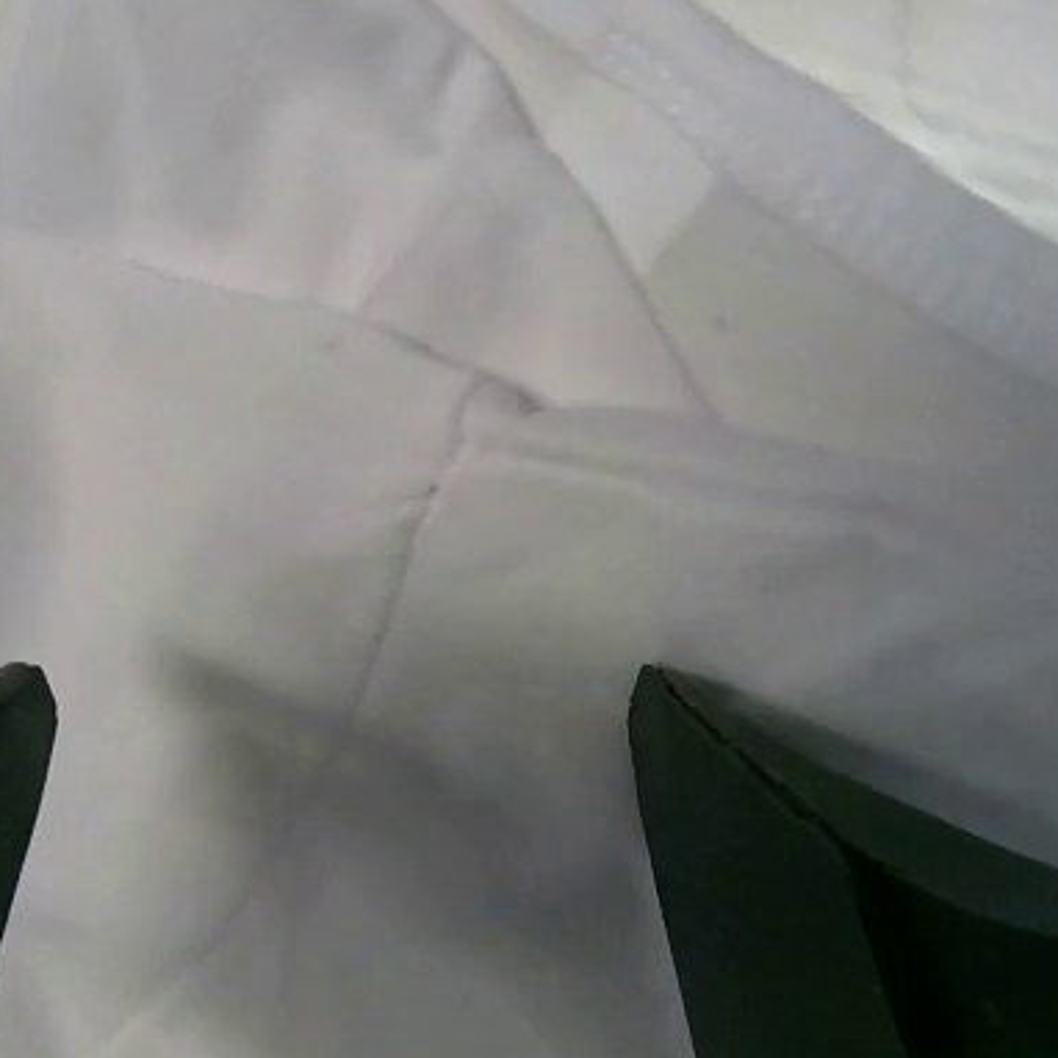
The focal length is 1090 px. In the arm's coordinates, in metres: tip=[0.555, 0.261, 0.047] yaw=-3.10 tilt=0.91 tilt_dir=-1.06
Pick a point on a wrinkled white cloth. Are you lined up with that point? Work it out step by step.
Wrinkled white cloth: at (330, 580)
Spot straight below the gripper: (420, 661)
Offset right in the image ≈ -0.016 m
Offset up in the image ≈ 0.012 m
Image right, in the arm's axes = (cos(yaw), sin(yaw)) = (cos(-3.10), sin(-3.10)) = (-0.999, -0.042)
Image up, in the arm's axes = (-sin(yaw), cos(yaw)) = (0.042, -0.999)
Move = offset right · image right + offset up · image up = -0.016 · (-0.999, -0.042) + 0.012 · (0.042, -0.999) = (0.016, -0.011) m
Goal = tip + move = (0.555, 0.261) + (0.016, -0.011) = (0.571, 0.250) m
Distance to move = √(0.016² + (-0.011)²) = 0.019 m
Lined up (within 0.02 m)? 0.019 < 0.02, so yes
